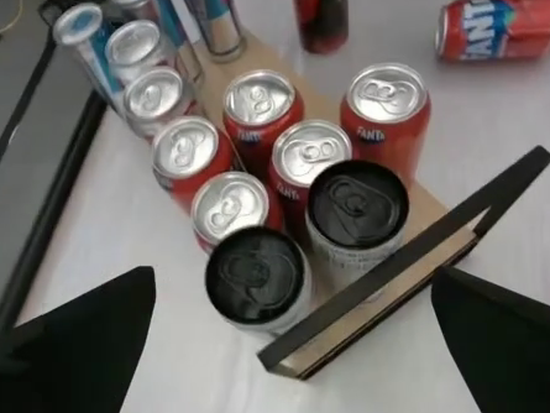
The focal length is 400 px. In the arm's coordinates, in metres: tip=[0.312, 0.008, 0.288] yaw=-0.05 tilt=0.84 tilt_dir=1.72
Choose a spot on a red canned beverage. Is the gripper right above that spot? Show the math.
Red canned beverage: pixel (386, 105)
Spot straight below the gripper: (332, 375)
Gap right in the picture ≈ 0.056 m
Gap up in the picture ≈ 0.156 m
Picture right, in the arm's axes = (cos(yaw), sin(yaw)) = (cos(-0.05), sin(-0.05)) = (0.999, -0.050)
Picture up, in the arm's axes = (-sin(yaw), cos(yaw)) = (0.050, 0.999)
Move = gap right × picture right + gap up × picture up = 0.056 × (0.999, -0.050) + 0.156 × (0.050, 0.999) = (0.064, 0.153) m
New position = tip + move = (0.312, 0.008) + (0.064, 0.153) = (0.376, 0.161) m
Distance to move = √(0.064² + 0.153²) = 0.166 m
Lined up (within 0.02 m)? 0.166 ≥ 0.02, so no
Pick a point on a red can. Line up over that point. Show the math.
Red can: pixel (506, 25)
Spot straight below the gripper: (332, 375)
Gap right in the picture ≈ 0.210 m
Gap up in the picture ≈ 0.329 m
Picture right, in the arm's axes = (cos(yaw), sin(yaw)) = (cos(-0.05), sin(-0.05)) = (0.999, -0.050)
Picture up, in the arm's axes = (-sin(yaw), cos(yaw)) = (0.050, 0.999)
Move = gap right × picture right + gap up × picture up = 0.210 × (0.999, -0.050) + 0.329 × (0.050, 0.999) = (0.226, 0.318) m
New position = tip + move = (0.312, 0.008) + (0.226, 0.318) = (0.538, 0.326) m
Distance to move = √(0.226² + 0.318²) = 0.390 m
Lined up before moving (within 0.02 m)? 0.390 ≥ 0.02, so no
